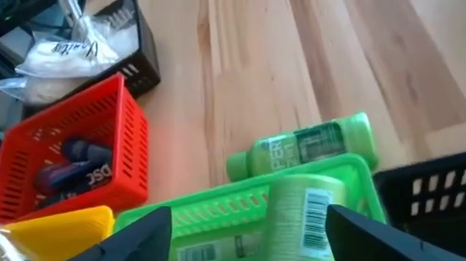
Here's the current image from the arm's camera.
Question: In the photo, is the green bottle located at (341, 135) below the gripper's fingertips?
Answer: No.

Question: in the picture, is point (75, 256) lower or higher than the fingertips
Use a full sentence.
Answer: Point (75, 256) is lower in the picture.

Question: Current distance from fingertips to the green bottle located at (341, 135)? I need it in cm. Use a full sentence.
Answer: The green bottle located at (341, 135) lies roughly 10.2 centimeters from the fingertips.

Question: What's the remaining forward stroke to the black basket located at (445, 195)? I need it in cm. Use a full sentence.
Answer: The forward offset of the black basket located at (445, 195) from the gripper's fingertips along the gripper's axis is 3.5 centimeters.

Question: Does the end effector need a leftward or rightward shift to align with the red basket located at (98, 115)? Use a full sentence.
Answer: The side of the gripper that the red basket located at (98, 115) is on is the left.

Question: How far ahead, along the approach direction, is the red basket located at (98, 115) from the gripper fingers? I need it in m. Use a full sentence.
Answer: The fingertips would draw even with the red basket located at (98, 115) after a forward move of 0.190 meters.

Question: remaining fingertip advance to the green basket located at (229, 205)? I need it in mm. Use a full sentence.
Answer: Ignoring sideways offset, the green basket located at (229, 205) is ahead of the fingertips along the tool axis by 64 millimeters.

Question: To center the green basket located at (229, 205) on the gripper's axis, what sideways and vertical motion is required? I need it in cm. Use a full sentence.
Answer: Aligning the claw with the green basket located at (229, 205) in the gripper's own frame takes 0.9 centimeters to the left and 3.1 centimeters down.

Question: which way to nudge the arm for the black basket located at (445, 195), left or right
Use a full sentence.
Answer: From the hand's current position, the black basket located at (445, 195) is to the right.

